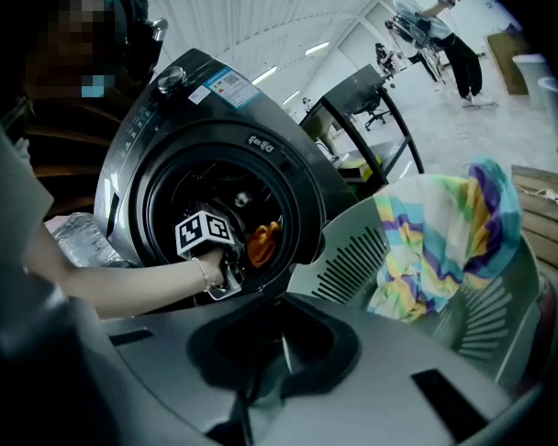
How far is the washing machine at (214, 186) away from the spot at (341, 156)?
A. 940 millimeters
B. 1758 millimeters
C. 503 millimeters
A
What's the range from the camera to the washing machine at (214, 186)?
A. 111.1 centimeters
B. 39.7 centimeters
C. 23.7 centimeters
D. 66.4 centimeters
D
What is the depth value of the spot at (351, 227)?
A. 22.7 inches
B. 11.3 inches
B
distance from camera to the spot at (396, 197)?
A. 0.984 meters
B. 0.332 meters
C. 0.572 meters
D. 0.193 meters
D
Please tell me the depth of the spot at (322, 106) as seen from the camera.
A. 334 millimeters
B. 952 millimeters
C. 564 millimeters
C
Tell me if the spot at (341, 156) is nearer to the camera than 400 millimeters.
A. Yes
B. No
B
